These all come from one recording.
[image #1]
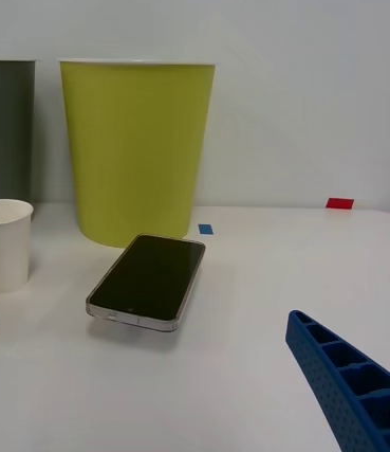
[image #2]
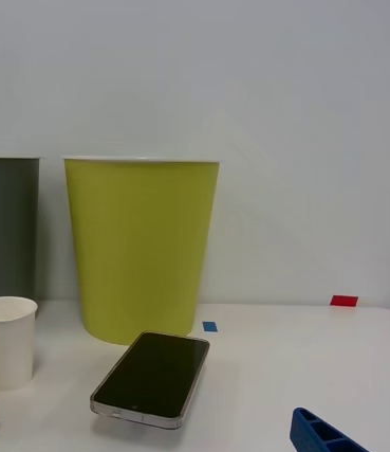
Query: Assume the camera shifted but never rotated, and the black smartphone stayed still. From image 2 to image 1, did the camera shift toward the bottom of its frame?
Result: yes
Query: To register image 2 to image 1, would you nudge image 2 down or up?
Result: up
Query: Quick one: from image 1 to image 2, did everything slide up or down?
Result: down
